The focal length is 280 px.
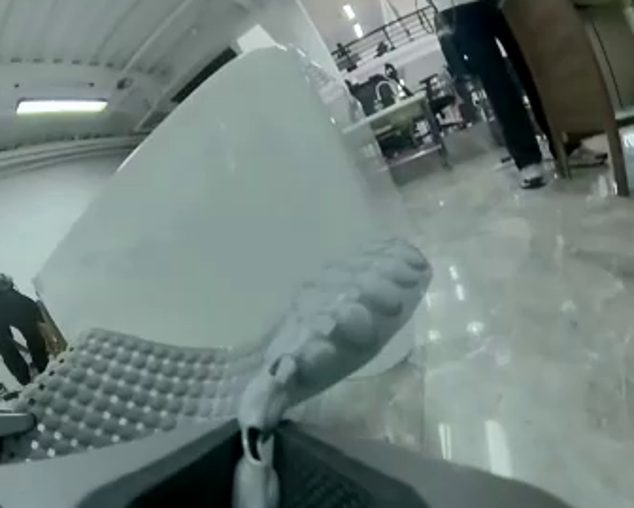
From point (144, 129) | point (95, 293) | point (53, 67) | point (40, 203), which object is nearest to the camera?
point (95, 293)

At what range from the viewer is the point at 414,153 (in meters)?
3.17

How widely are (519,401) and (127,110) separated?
501.1 centimetres

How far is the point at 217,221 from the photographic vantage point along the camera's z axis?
0.49 meters

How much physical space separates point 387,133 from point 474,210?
2470mm

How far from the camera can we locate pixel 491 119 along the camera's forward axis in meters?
3.00

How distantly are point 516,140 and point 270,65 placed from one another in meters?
1.36

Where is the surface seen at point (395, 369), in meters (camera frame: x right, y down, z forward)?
(0.150, 0.210, 0.506)

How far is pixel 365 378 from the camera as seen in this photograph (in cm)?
51.2

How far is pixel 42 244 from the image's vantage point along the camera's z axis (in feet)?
9.05

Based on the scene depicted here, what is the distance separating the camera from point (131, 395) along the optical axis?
33.2 centimetres

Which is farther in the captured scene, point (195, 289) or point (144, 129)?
point (144, 129)

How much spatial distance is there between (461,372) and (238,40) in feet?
14.98

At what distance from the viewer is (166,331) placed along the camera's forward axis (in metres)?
0.67

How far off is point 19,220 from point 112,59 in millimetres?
2405

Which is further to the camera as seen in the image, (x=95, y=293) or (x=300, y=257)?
(x=95, y=293)

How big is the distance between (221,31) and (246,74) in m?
3.96

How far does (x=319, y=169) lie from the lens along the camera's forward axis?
1.403 ft

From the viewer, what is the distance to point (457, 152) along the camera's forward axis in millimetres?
3244

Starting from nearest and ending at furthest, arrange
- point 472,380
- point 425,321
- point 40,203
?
1. point 472,380
2. point 425,321
3. point 40,203

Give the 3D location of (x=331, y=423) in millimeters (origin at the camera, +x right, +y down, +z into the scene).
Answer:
(31, 280, 430)

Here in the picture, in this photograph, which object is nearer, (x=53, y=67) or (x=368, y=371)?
(x=368, y=371)

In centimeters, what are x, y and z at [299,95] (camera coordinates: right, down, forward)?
(-2.1, -23.8, 40.6)
